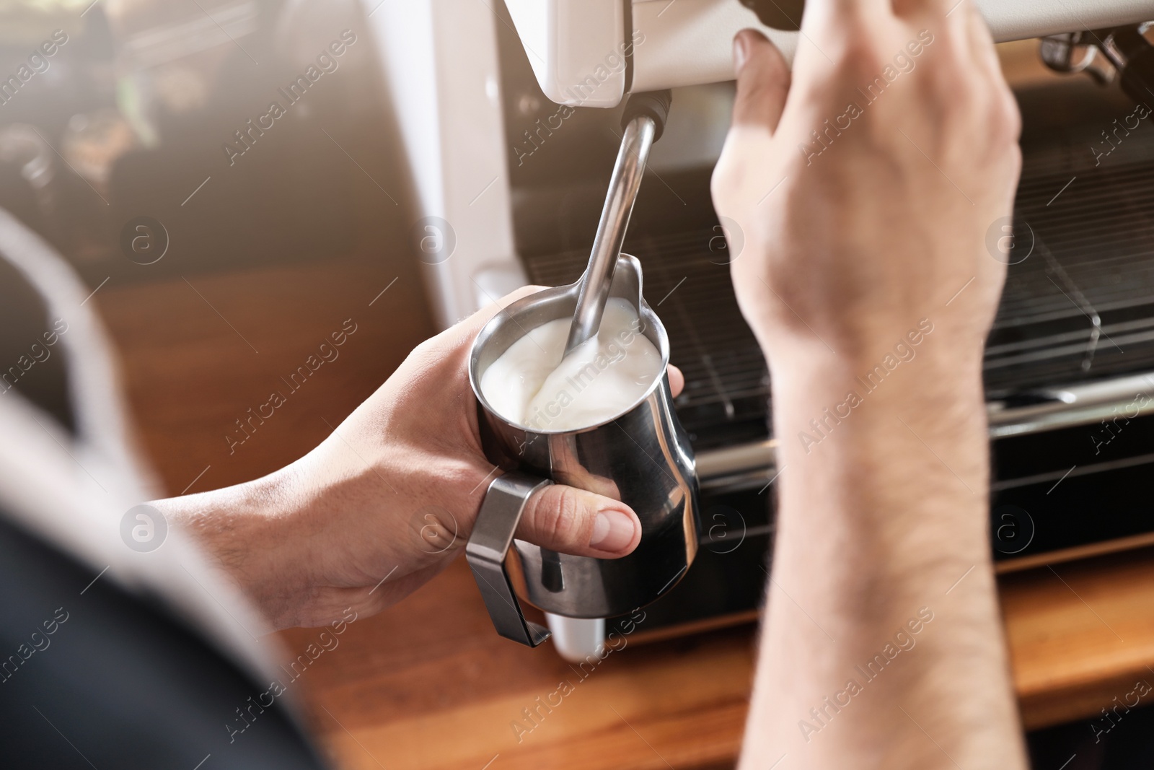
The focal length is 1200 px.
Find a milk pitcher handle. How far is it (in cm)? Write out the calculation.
Position in the image: (495, 553)
Opposite edges: (500, 477), (507, 636)
Span in the image = sqrt((507 - 500)^2 + (636 - 477)^2) = 159 px
True span ≈ 5.4 cm
Distance from the camera = focal length * true span / span in the image = 1200 * 5.4 / 159 = 40.8 cm
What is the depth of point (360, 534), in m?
0.481
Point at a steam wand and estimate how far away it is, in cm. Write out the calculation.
Position in the image: (619, 210)
Opposite edges: (568, 353), (653, 92)
Span in the image = sqrt((653 - 568)^2 + (353 - 92)^2) = 274 px
True span ≈ 9.7 cm
Distance from the camera = focal length * true span / span in the image = 1200 * 9.7 / 274 = 42.5 cm
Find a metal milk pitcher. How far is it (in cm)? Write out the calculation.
Position in the image: (586, 465)
Opposite edges: (576, 614), (621, 254)
Span in the image = sqrt((621 - 576)^2 + (614 - 254)^2) = 363 px
True span ≈ 12.9 cm
Distance from the camera = focal length * true span / span in the image = 1200 * 12.9 / 363 = 42.6 cm
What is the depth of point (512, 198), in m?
0.579
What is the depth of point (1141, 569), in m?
0.617
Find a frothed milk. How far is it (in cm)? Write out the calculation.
Position in the image: (574, 375)
Opposite edges: (486, 398), (657, 350)
Span in the image = sqrt((657 - 486)^2 + (398 - 350)^2) = 178 px
True span ≈ 6.3 cm
Distance from the camera = focal length * true span / span in the image = 1200 * 6.3 / 178 = 42.5 cm
